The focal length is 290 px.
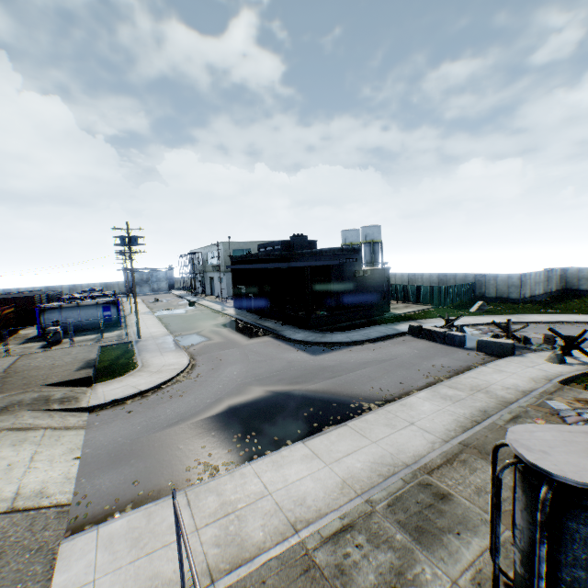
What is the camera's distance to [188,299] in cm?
5553

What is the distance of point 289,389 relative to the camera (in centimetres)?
1431

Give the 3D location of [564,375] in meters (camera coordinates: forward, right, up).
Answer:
(13.85, 12.75, -3.83)

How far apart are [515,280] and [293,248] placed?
2534cm

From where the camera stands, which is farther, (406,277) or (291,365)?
(406,277)

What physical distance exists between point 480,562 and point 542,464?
127 inches

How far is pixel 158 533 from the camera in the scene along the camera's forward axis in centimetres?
663

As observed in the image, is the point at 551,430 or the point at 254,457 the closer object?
the point at 551,430

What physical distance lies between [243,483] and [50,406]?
10.1 metres

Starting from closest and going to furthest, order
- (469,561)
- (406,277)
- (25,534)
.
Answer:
1. (469,561)
2. (25,534)
3. (406,277)

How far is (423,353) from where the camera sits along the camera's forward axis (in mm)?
18609

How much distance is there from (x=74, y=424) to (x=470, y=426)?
14.9 m

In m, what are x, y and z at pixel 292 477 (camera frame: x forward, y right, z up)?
(8.15, -0.04, -5.08)

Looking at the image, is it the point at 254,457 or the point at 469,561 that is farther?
the point at 254,457

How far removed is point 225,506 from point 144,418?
6.66 m

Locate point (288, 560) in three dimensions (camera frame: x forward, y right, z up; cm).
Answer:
(588, -12, -533)

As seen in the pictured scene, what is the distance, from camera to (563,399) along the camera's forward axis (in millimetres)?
11664

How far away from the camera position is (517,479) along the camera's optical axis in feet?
15.2

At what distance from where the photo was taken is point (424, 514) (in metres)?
6.76

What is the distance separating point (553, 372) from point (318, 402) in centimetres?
1163

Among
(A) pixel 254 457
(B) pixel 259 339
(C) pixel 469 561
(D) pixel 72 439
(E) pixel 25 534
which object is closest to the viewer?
(C) pixel 469 561

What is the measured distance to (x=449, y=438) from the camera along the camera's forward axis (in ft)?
31.2

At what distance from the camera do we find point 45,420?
11570 millimetres
